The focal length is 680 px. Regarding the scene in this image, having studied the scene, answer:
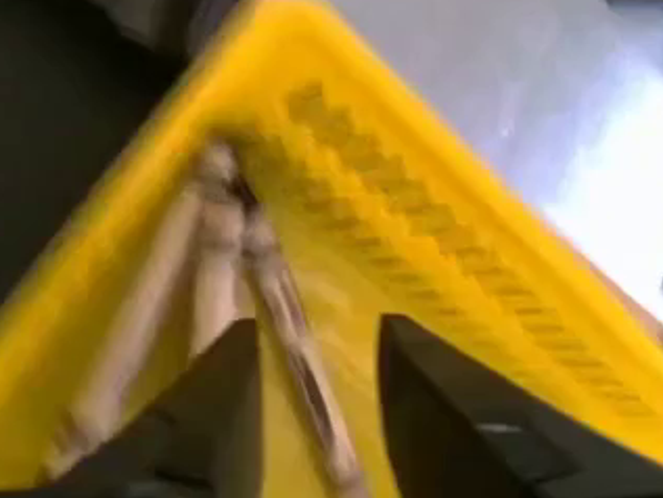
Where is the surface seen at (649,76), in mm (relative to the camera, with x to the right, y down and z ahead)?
(666, -366, 1517)

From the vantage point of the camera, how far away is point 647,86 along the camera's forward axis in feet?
4.971

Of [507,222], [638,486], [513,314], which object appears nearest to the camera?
[638,486]

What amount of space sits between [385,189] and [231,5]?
5.0 cm

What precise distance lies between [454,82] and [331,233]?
1.174 meters

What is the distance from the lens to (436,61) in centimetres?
125.0

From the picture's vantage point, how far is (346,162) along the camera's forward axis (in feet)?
0.441

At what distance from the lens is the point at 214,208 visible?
0.451 ft

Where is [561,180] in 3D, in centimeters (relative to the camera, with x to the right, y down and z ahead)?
(45.0, -13.5, 140.7)

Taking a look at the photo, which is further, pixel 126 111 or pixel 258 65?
pixel 126 111

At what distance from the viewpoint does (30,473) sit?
138 mm

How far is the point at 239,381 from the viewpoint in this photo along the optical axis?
82mm

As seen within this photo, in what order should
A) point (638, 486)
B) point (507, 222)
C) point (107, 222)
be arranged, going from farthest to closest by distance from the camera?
point (507, 222), point (107, 222), point (638, 486)

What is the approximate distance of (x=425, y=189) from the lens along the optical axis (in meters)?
0.132

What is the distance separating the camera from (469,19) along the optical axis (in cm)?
128.4

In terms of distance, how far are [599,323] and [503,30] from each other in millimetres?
1281

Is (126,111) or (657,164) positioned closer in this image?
(126,111)

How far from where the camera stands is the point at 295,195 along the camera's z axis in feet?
0.498

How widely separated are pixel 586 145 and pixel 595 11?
27.2 centimetres

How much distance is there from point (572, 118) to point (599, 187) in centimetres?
15.6

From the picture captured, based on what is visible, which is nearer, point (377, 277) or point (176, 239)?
point (176, 239)

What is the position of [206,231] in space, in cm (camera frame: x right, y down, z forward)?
(-2.6, -0.4, 13.9)

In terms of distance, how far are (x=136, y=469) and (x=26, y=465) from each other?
93 mm
